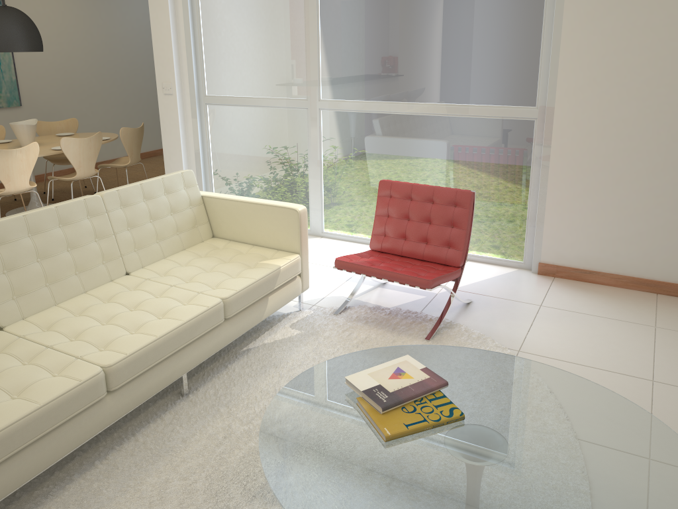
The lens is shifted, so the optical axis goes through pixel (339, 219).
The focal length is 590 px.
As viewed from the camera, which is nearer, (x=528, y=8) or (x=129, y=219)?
(x=129, y=219)

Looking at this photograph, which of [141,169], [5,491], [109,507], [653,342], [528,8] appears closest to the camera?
[5,491]

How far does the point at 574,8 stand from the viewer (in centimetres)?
399

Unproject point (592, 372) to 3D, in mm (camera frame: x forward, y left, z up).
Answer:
(3209, -1387, -833)

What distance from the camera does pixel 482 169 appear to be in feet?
15.2

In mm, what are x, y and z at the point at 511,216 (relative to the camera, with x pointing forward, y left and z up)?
(4628, -1362, 27)

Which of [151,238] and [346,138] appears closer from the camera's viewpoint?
[151,238]

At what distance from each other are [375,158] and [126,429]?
120 inches

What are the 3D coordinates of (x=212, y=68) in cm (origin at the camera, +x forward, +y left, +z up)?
(564, 121, 145)

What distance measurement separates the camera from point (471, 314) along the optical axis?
3.91m

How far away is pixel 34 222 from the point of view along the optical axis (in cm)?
303

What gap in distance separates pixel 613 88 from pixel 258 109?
9.96 feet

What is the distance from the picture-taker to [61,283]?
310 centimetres

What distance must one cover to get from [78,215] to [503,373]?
7.78ft

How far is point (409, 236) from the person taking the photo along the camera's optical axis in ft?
13.2

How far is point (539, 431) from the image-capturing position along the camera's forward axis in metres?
2.09

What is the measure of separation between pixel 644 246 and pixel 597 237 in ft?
1.02

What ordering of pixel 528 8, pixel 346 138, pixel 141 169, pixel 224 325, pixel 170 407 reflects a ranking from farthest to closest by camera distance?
pixel 141 169 > pixel 346 138 > pixel 528 8 > pixel 224 325 > pixel 170 407

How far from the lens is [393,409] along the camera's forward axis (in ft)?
7.16

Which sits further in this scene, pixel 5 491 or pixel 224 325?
pixel 224 325

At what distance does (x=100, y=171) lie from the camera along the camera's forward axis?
28.2 feet

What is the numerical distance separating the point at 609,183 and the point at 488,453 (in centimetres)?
281

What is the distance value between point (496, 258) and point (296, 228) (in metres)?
1.87
